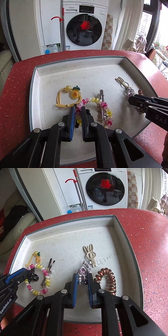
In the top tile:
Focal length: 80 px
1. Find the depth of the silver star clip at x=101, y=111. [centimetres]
Roughly 14.0 centimetres from the viewpoint.
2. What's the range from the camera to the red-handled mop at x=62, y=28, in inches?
Looks like 26.1 inches.
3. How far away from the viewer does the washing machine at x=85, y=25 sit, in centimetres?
Looks like 84.7 centimetres.
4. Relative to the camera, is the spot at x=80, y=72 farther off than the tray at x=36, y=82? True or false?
true
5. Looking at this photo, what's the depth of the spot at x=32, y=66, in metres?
Maybe 0.231 metres.
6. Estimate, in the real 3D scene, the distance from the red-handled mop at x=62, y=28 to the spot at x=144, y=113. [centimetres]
I get 90.7 centimetres.
